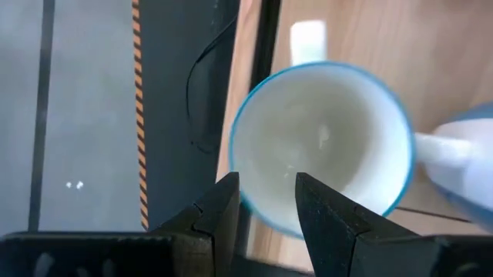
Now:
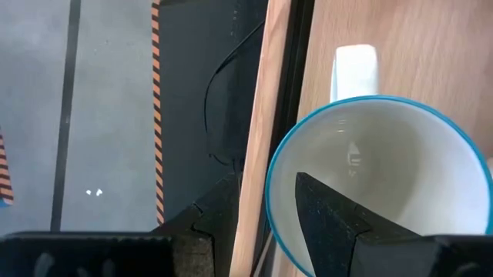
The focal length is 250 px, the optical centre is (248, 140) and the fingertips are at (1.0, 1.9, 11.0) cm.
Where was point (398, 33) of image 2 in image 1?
[359, 17]
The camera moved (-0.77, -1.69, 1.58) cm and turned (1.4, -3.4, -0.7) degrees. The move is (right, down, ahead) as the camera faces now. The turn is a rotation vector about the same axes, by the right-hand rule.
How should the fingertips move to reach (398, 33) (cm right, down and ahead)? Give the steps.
Match in image 1: (359, 17)
Lens distortion: small
With the camera's turn undone = (359, 17) rotated by (-1.4, 3.4, 0.7) degrees = (377, 23)
Parallax in x = 377 − 398 = -21 px
Pixels from centre = 377 − 248 = 129 px
Depth = (focal length × move right − pixels from centre × move ahead) ÷ parallax = (250 × (-0.77) − 129 × 1.58) ÷ (-21) = (-192.5 − 203.82) ÷ (-21) = -396.32 ÷ (-21) = 18.9 cm
Right of the camera ≈ 11.5 cm
Down from the camera ≈ -8.2 cm
From the fingertips = (right, down, depth) − fingertips = (11.5, -8.2, 18.9) − (1.0, 1.9, 11.0) = (10.5, -10.1, 7.9) cm
Between the fingers? no
